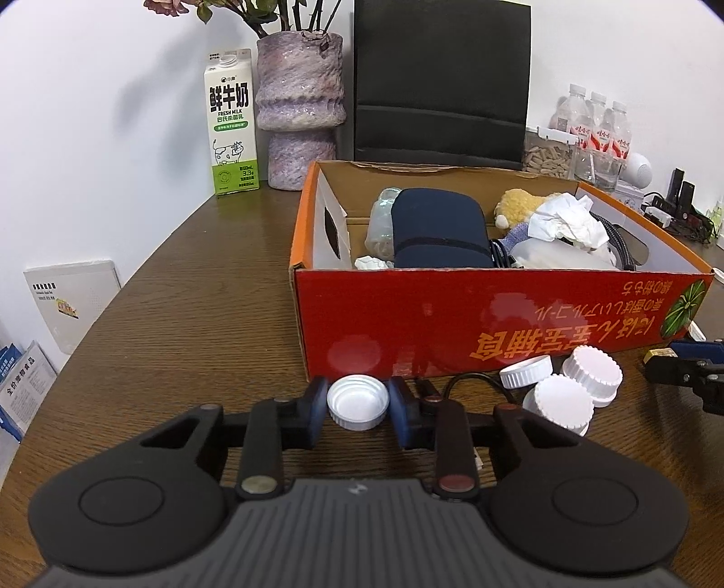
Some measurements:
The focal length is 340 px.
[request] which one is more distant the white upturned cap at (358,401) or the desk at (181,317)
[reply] desk
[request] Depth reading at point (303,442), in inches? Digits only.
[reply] 3.8
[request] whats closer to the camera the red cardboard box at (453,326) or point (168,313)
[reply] red cardboard box at (453,326)
